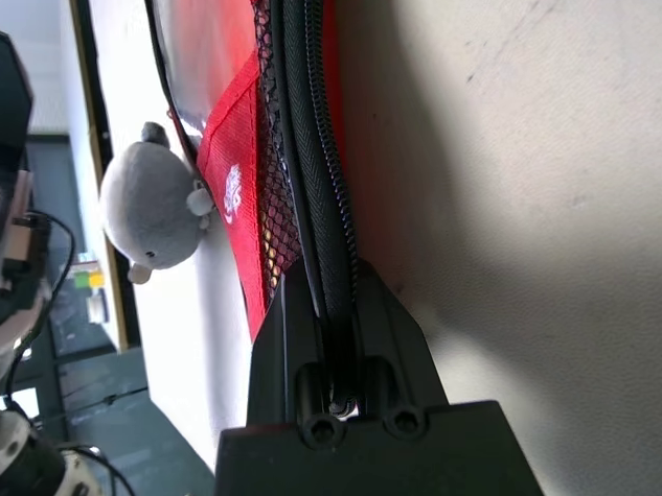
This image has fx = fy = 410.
The depth of the surface at (x=452, y=357) is twelve centimetres.
The black zipper edging near (x=320, y=236) has a depth from the camera of ten centimetres.
Seen from the camera, the surface at (x=385, y=77) lies at a depth of thirteen centimetres.
